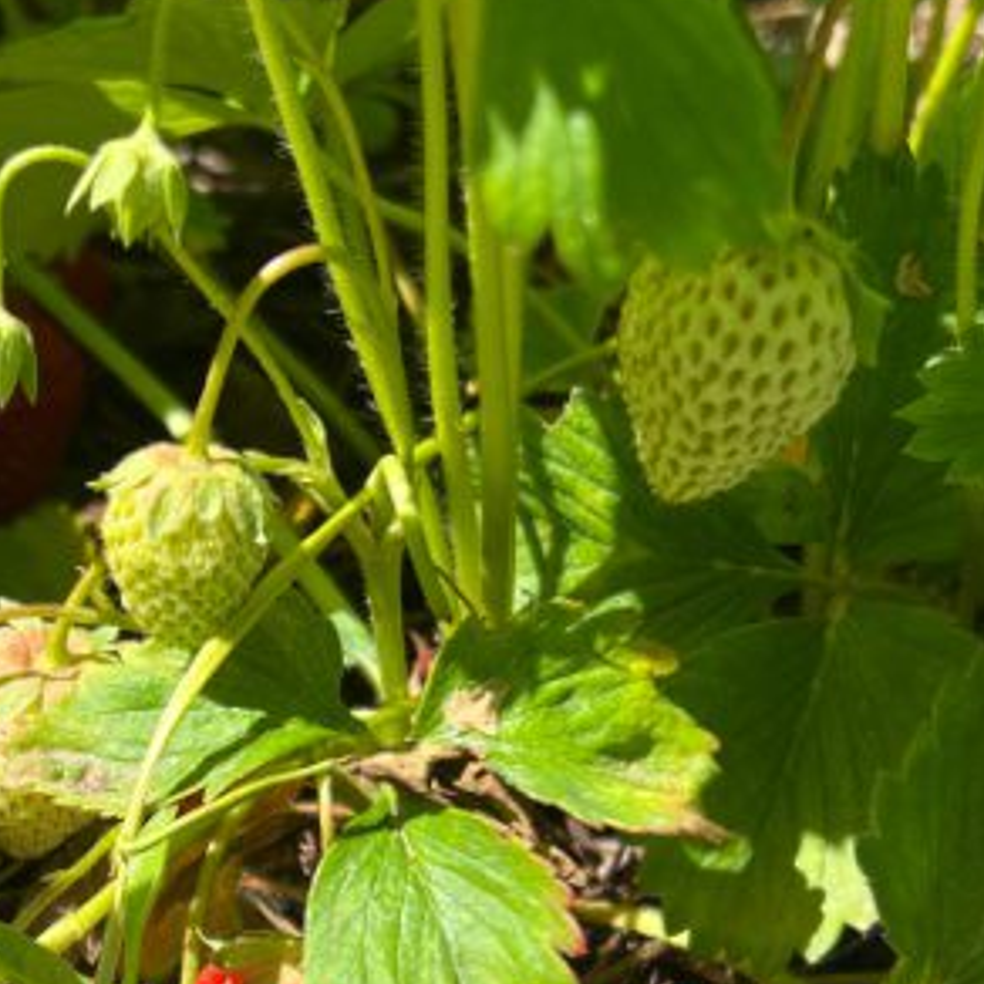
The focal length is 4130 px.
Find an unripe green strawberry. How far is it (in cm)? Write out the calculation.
Pixel: (732, 362)
Edge pixels: (645, 473), (823, 244)
Span in pixels = √((823 - 645)² + (473 - 244)²) = 290 px
Actual span ≈ 2.7 cm
Distance from the camera = focal length · actual span / span in pixels = 4130 · 2.7 / 290 = 38.5 cm
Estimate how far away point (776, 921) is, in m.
0.412
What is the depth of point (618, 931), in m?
0.449
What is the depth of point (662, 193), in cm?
34.0
